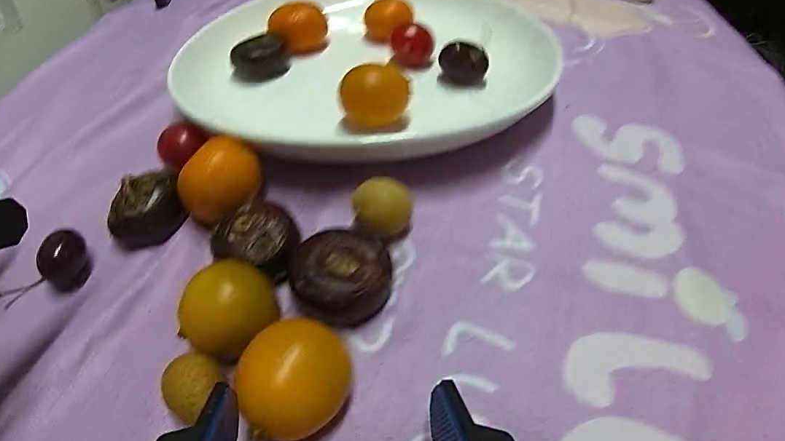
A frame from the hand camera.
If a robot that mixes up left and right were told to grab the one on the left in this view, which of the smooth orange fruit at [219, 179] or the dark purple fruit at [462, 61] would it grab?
the dark purple fruit
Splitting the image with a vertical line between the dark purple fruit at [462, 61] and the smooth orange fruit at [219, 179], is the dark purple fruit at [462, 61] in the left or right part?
right
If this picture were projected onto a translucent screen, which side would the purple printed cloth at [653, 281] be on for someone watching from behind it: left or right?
left
